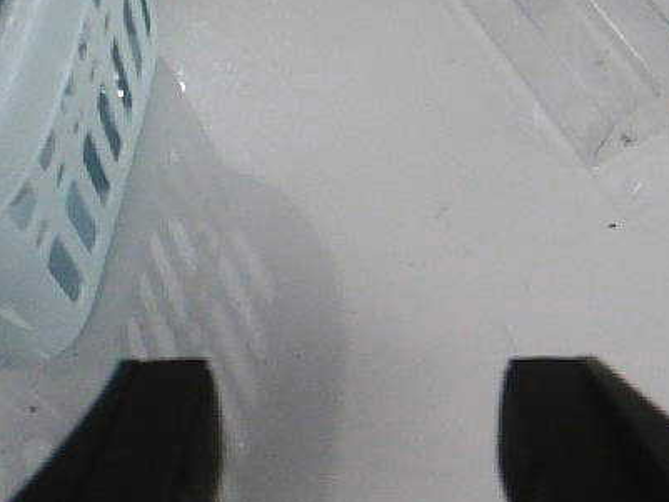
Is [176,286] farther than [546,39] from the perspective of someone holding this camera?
No

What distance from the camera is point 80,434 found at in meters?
0.10

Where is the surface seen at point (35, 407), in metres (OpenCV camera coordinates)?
(-0.114, 0.059, 0.320)

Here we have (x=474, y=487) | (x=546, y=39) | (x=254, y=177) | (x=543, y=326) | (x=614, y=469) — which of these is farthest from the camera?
(x=546, y=39)

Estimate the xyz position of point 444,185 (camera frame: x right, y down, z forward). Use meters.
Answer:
(0.048, -0.028, 0.353)

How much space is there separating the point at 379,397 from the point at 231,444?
0.193 ft

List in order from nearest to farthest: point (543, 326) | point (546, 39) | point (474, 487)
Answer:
point (474, 487) < point (543, 326) < point (546, 39)

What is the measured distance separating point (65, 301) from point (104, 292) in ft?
0.17

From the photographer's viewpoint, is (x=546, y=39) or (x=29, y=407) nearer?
(x=29, y=407)

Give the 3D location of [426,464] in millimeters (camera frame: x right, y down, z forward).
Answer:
(34, 79, 313)

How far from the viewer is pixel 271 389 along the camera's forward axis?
323 millimetres

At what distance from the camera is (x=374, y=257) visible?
34.1 centimetres

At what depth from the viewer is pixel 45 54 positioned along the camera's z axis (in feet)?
0.54

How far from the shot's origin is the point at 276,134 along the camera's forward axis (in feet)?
1.19

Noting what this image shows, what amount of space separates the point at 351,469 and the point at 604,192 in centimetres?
15.8

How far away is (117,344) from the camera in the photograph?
1.076 feet

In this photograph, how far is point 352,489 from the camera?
0.31 meters

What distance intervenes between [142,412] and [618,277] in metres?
0.27

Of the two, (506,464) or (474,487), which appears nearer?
(506,464)

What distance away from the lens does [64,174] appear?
0.838 ft

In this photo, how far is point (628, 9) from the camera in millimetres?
386

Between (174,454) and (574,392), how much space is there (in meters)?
0.05

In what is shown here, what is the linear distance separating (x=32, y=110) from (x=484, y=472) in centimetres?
21.9
